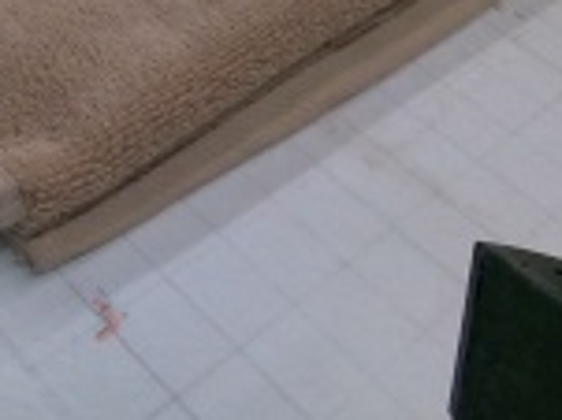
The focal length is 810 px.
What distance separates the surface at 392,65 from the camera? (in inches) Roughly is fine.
10 inches.
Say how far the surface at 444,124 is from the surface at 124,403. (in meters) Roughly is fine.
0.14 meters.
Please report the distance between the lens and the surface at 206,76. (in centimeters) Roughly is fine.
20 centimeters.
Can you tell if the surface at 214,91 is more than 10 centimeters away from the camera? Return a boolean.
True
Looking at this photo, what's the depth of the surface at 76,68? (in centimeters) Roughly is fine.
19 centimeters.
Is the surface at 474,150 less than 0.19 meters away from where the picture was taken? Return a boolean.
False
